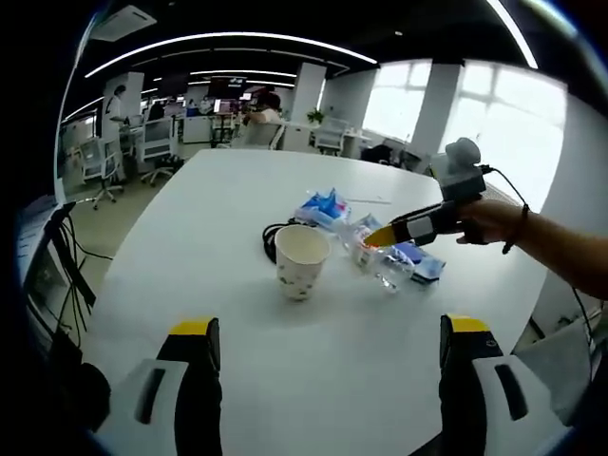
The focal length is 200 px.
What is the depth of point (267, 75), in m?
4.569
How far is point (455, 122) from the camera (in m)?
2.102
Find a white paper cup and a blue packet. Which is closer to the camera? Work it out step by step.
White paper cup: at (302, 263), depth ≈ 21.2 cm
Blue packet: at (421, 264), depth ≈ 37.7 cm
Compare the depths: 21.2 < 37.7
Closer to the camera: white paper cup
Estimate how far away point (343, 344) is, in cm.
21.8
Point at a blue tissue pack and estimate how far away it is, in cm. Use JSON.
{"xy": [323, 207], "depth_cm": 44.2}
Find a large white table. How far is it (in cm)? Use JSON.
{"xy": [218, 190], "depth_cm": 48.2}
